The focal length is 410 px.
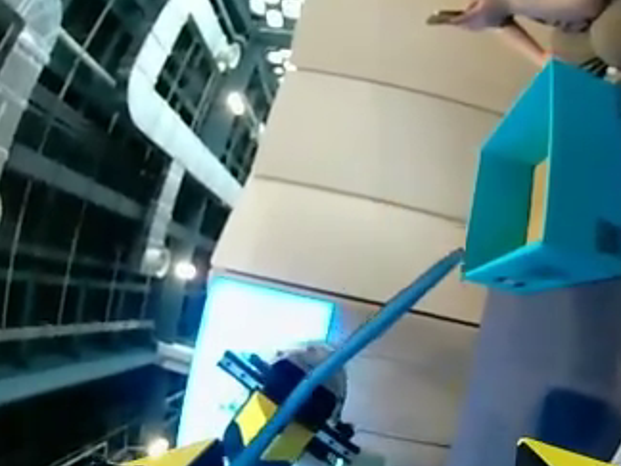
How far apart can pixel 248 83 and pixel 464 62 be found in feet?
16.65

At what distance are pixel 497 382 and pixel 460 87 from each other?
2.18m

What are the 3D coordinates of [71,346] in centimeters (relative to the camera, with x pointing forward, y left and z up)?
(525.6, 372.8, -153.1)

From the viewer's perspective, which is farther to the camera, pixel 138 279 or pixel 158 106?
pixel 138 279

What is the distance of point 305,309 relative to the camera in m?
1.96

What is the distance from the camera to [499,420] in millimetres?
671

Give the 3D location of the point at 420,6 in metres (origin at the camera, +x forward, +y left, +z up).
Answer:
(2.326, -0.657, 1.539)

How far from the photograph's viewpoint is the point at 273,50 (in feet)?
21.64

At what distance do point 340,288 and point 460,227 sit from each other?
822mm

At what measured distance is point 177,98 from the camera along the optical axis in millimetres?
6044

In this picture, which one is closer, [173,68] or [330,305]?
[330,305]

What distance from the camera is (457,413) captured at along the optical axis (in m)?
1.98

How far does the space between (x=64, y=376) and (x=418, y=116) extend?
216.48 inches

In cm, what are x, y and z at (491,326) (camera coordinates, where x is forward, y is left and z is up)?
(86.9, -42.7, -21.6)

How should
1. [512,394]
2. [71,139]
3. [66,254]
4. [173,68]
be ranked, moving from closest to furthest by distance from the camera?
1. [512,394]
2. [71,139]
3. [66,254]
4. [173,68]

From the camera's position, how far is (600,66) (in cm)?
95.4

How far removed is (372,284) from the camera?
2.11m

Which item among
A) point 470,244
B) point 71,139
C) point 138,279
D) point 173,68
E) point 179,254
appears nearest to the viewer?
point 470,244

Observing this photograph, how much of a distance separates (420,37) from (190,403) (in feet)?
8.39

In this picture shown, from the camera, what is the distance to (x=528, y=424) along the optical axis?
55.2 centimetres

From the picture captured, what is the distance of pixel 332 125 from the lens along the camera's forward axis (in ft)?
8.12

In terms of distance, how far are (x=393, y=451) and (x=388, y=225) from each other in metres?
1.32

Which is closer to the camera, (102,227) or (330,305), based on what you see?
(330,305)
